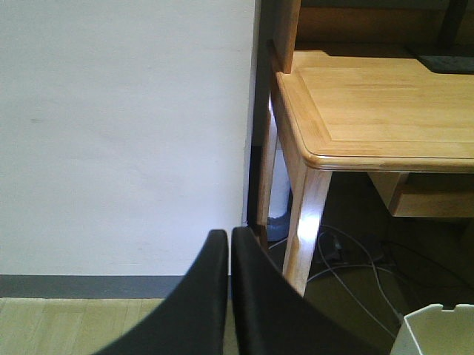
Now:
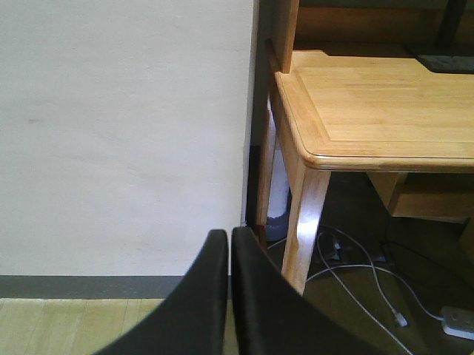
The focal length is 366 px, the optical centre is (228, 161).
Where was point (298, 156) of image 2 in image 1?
[299, 156]
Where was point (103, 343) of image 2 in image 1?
[104, 343]
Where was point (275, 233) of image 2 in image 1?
[276, 233]
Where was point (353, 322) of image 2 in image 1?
[354, 322]
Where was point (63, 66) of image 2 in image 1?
[65, 66]
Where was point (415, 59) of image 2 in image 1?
[416, 59]
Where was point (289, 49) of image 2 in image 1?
[290, 50]
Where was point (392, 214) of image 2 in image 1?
[393, 214]
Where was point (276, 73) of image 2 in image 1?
[277, 73]
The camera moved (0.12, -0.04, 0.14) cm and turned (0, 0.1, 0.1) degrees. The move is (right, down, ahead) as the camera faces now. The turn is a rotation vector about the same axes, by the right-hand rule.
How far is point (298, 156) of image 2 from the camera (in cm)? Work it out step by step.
In image 1: (299, 156)
Lens distortion: small
With the camera's turn undone = (299, 156) rotated by (0, -0.1, -0.1) degrees = (298, 156)
Parallax in x = 298 − 298 = 0 px, too small to triangulate
Estimated depth ≈ 53.8 cm
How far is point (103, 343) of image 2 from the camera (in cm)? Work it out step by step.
In image 1: (104, 343)
Lens distortion: small
With the camera's turn undone = (104, 343) rotated by (0, -0.1, -0.1) degrees = (104, 343)
Parallax in x = 104 − 103 = 1 px, too small to triangulate
Estimated depth ≈ 101.0 cm
